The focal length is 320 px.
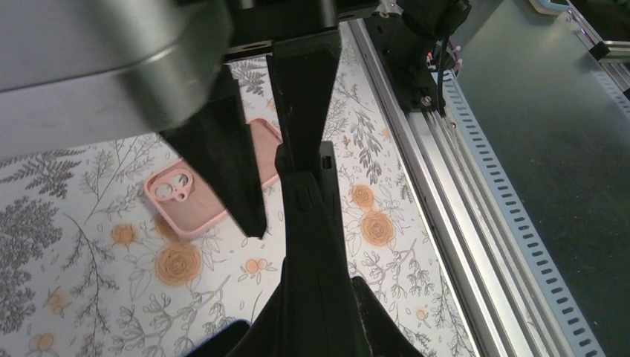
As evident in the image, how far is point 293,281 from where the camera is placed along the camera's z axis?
0.234ft

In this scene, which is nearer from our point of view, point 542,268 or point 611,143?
point 542,268

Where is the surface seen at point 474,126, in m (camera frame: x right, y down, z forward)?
(0.231, -0.075, 0.467)

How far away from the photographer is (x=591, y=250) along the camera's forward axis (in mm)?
409

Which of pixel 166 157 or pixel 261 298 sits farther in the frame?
pixel 166 157

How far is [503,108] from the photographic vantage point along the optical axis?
1.650 ft

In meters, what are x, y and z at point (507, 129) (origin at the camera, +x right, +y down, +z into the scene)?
(0.289, -0.073, 0.481)

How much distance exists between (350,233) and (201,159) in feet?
0.83

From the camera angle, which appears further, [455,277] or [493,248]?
[493,248]

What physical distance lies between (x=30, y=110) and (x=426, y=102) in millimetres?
461

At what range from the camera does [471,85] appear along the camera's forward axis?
1.674 feet

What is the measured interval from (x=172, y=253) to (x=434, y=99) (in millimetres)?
389

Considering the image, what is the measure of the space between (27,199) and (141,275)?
0.12 metres

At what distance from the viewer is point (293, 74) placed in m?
0.09

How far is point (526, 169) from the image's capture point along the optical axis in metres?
0.45

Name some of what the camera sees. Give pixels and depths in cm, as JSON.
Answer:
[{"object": "pink silicone case", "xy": [186, 201], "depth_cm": 31.7}]

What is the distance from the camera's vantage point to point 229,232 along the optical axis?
0.31 meters

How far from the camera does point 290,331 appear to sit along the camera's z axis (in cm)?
6.4
